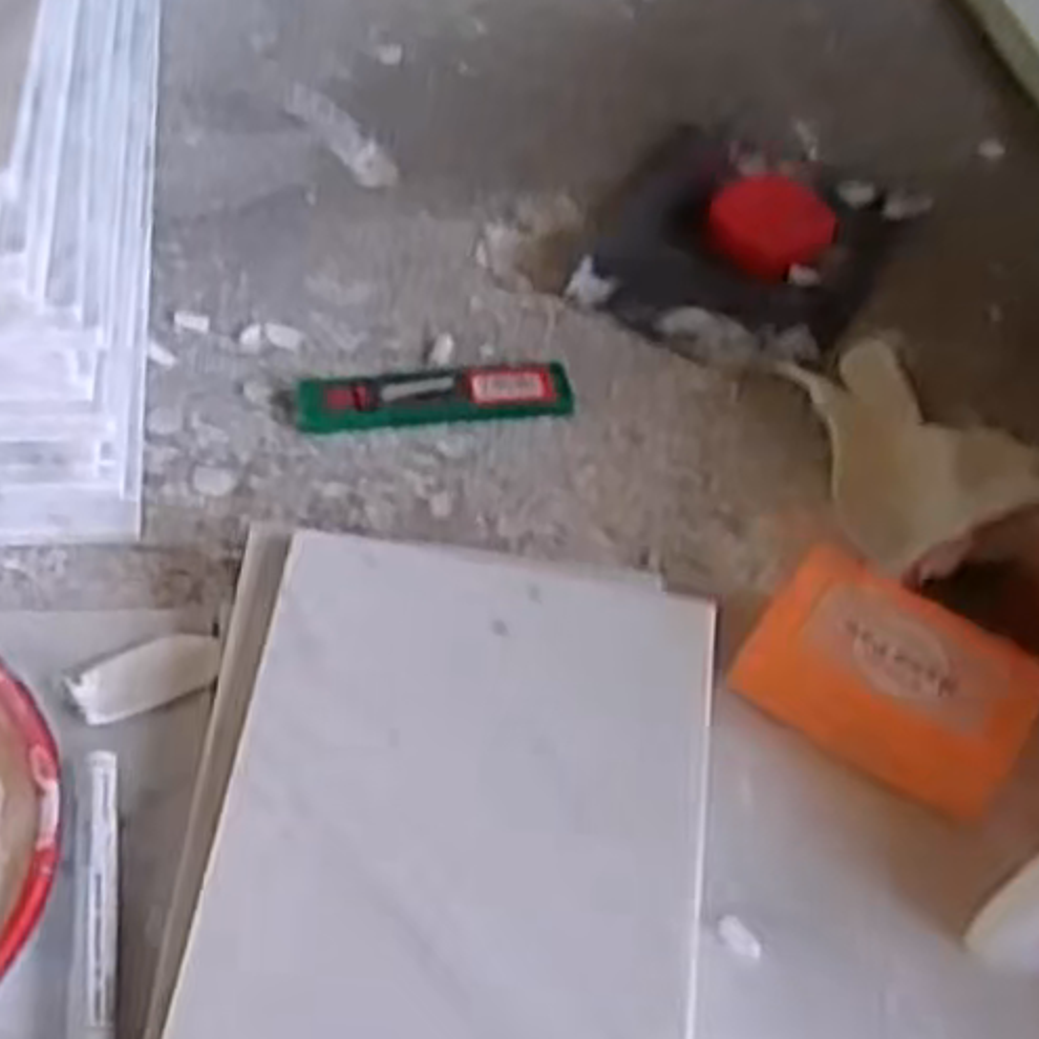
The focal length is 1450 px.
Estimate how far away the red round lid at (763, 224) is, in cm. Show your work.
Edges: (704, 224), (839, 225)
Real span ≈ 6.3 cm
Apparent span = √((839 − 704)² + (225 − 224)²) = 135 px
Depth = focal length × real span / apparent span = 1450 × 6.3 / 135 = 67.7 cm
